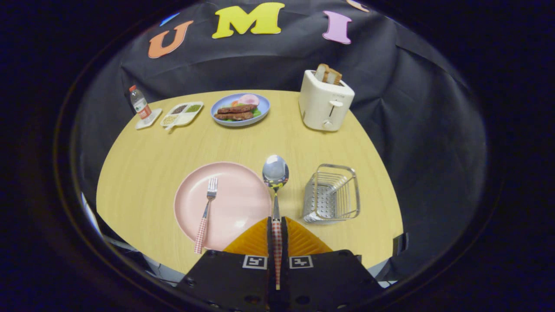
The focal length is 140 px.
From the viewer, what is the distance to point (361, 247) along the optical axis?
0.670 ft

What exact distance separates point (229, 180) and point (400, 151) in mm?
914

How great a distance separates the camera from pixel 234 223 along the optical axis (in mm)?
229

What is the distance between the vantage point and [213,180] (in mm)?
277

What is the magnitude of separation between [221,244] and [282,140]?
0.328m

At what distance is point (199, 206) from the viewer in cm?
23.6

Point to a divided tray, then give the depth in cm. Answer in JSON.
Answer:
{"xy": [182, 114], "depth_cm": 39.5}

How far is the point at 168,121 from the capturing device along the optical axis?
1.211ft

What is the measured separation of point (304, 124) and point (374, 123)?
26.95 inches

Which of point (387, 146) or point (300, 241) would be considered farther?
point (387, 146)

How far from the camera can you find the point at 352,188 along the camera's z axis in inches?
12.08

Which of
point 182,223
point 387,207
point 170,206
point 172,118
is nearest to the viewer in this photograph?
point 182,223

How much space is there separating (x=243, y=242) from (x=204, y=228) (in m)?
0.176

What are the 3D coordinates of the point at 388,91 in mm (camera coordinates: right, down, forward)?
(674, -487, 567)

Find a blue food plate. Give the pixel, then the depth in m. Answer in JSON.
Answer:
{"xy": [240, 109], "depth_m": 0.393}

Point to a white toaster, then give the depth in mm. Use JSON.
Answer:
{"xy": [326, 105], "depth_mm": 332}

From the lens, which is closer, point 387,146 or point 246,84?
point 246,84

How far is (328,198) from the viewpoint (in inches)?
10.79

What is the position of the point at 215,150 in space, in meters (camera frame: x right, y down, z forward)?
(-0.174, -0.027, 0.338)

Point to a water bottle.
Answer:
(139, 103)

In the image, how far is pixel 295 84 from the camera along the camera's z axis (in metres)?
0.626
